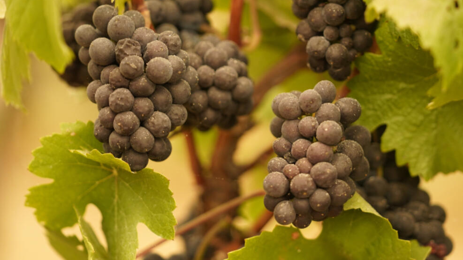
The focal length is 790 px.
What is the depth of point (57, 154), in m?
0.431
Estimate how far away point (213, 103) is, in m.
0.440
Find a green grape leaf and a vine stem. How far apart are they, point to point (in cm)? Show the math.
Green grape leaf: at (409, 110), depth ≈ 45.3 cm
Vine stem: at (206, 218), depth ≈ 50.0 cm
Gap across the image ≈ 14.0 cm
Depth gap = 50.0 - 45.3 = 4.7 cm
Straight-line distance = √(gap across the image² + depth gap²) = √(14.0² + 4.7²) = 14.8 cm
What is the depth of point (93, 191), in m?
0.443
